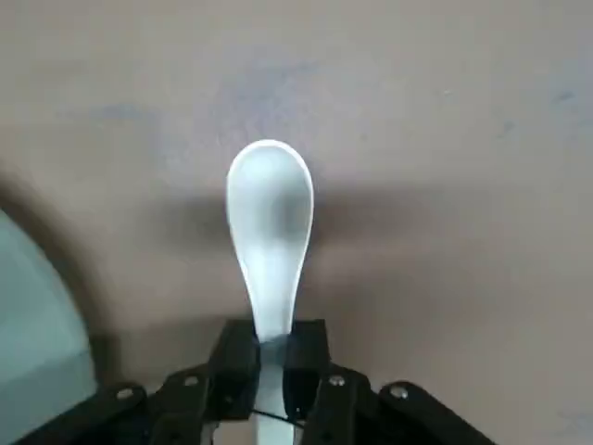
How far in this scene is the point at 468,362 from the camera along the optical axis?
203mm

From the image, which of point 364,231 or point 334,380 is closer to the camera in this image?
point 334,380

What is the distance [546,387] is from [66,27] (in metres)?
0.32

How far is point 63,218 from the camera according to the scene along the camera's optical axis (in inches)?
7.40

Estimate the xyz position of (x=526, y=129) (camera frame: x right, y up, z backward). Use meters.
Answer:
(0.118, 0.050, -0.184)

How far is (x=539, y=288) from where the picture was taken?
197 mm

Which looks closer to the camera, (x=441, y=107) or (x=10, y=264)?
(x=10, y=264)

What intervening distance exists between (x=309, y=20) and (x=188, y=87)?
68mm

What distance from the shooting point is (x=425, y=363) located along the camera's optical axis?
0.667 feet

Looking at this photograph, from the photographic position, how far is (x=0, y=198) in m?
0.19

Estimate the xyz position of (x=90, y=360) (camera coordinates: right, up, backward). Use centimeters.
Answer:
(-10.9, -7.0, -18.5)

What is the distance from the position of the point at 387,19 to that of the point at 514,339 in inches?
7.31

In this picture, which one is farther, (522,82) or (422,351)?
(422,351)

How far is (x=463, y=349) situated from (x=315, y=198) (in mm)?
120

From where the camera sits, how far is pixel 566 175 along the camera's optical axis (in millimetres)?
188

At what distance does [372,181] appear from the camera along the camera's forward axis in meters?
0.19

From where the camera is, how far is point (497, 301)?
7.79 inches

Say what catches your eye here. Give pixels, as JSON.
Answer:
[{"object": "small white spoon", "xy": [271, 222]}]
